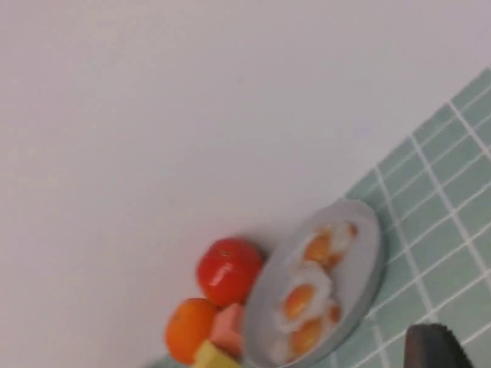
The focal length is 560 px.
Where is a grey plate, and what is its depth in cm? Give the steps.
Pixel: (357, 272)
Edge pixels: (251, 365), (374, 214)
Span in pixels = sqrt((374 - 251)^2 + (365 - 214)^2) = 195 px
Actual span ≈ 18.5 cm
Depth = focal length * actual span / span in pixels = 560 * 18.5 / 195 = 53.1 cm
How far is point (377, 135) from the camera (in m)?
0.585
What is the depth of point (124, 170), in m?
0.601
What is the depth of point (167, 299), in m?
0.713
